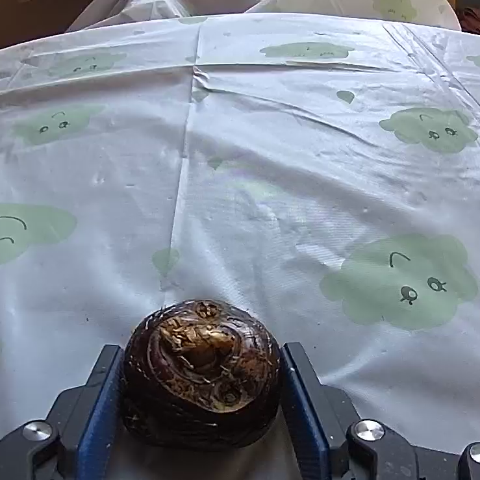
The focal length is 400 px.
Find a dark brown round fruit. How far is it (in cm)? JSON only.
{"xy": [201, 363], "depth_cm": 10.1}
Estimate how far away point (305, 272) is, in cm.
14.6
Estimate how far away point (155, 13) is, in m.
0.47
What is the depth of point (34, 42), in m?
0.35
